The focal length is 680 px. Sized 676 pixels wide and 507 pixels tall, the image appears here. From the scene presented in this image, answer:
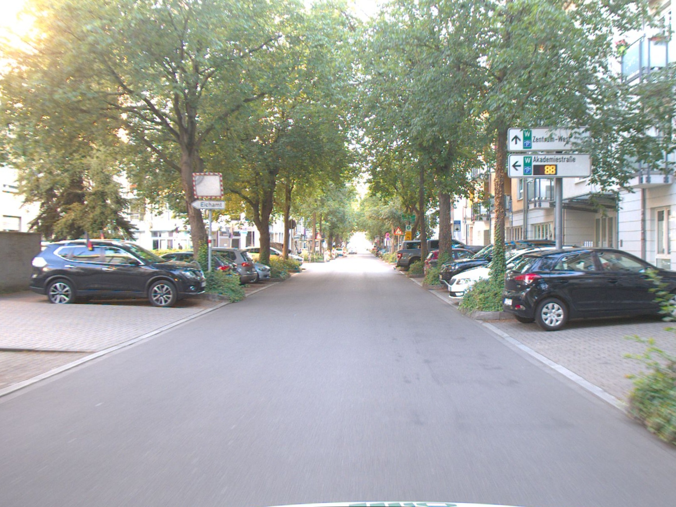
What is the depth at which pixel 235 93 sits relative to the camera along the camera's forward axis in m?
21.8

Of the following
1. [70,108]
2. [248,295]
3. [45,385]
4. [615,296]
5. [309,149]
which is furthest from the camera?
[309,149]

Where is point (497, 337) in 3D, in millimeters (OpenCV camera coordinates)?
(2873, 1448, 12213)

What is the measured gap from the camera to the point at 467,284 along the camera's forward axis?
18984 millimetres

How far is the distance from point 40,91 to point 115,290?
17.6ft

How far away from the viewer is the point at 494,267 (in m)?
16.7

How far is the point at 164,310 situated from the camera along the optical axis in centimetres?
1788

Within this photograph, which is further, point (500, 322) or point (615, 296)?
point (500, 322)

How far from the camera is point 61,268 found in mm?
18567

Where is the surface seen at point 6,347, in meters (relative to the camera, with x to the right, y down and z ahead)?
(-5.24, 1.41, 11.06)

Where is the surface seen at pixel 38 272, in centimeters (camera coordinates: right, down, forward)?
(-990, 60, 2302)

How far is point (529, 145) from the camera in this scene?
593 inches

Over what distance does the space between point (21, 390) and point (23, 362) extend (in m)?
2.06

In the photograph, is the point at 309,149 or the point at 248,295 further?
the point at 309,149

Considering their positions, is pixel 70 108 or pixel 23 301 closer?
pixel 70 108

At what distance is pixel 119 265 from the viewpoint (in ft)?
60.9

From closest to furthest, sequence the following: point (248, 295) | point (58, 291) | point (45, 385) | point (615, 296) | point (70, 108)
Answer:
1. point (45, 385)
2. point (615, 296)
3. point (70, 108)
4. point (58, 291)
5. point (248, 295)

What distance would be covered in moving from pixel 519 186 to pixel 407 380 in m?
34.1

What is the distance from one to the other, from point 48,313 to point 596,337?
12.1m

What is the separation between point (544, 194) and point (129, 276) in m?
20.9

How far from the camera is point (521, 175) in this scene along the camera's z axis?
15.1 metres

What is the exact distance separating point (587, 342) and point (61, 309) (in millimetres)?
12727

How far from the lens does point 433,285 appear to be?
26.3 m
